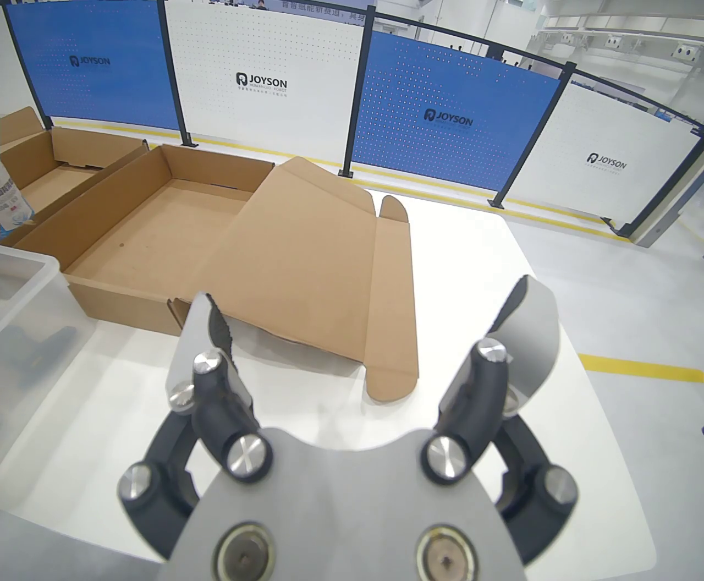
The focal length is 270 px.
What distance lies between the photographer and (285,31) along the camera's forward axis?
1775 millimetres

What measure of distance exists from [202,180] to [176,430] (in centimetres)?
53.4

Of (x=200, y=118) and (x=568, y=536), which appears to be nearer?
(x=568, y=536)

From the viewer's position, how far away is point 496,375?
0.239 ft

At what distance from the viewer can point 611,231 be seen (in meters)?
2.54

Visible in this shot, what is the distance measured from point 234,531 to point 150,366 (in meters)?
0.28

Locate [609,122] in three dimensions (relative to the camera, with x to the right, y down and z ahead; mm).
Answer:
(2045, -1251, 1899)

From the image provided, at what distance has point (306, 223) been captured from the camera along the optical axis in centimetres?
39.1

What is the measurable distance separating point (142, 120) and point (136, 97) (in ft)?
0.64

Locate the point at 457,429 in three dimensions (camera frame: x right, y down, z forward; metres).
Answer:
(0.027, 0.037, 0.064)

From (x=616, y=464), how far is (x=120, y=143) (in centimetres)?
86.2

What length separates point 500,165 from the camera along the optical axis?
2279 mm

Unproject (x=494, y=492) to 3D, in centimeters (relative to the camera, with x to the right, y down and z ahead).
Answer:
(13.2, 19.5, 23.0)

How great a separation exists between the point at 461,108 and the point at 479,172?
23.31 inches

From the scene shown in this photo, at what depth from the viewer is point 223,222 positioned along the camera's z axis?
1.403 ft

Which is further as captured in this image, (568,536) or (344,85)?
(344,85)

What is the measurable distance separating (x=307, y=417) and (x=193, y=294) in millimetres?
163

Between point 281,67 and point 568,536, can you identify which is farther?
point 281,67

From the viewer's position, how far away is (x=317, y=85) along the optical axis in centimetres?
200.8

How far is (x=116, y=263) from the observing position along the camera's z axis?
0.34m

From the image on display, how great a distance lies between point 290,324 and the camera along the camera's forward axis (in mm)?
278

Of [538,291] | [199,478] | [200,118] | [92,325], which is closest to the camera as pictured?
[538,291]

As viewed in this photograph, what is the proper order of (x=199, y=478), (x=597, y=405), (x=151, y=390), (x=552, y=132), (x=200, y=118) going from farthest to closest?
(x=200, y=118) → (x=552, y=132) → (x=597, y=405) → (x=151, y=390) → (x=199, y=478)
